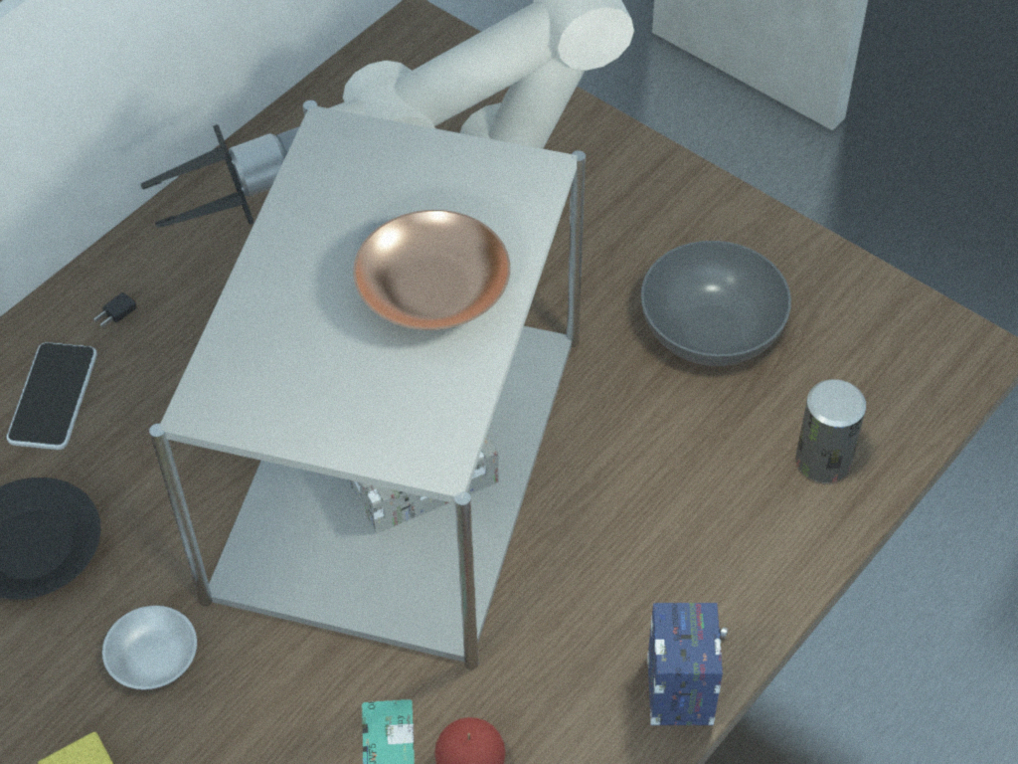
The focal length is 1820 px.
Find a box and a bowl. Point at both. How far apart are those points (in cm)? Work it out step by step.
Box: at (684, 664), depth ~ 185.8 cm
Bowl: at (149, 647), depth ~ 200.4 cm
Difference in the image plane ~ 57.6 cm
Depth difference = 200.4 - 185.8 = 14.6 cm
Straight-line distance = sqrt(difference in the image plane**2 + depth difference**2) = sqrt(57.6**2 + 14.6**2) = 59.4 cm
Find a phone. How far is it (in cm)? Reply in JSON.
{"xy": [52, 396], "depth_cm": 220.5}
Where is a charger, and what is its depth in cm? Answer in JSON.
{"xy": [117, 308], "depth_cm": 227.6}
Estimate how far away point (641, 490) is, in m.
2.125
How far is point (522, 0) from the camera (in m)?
3.618
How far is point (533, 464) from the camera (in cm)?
214.1
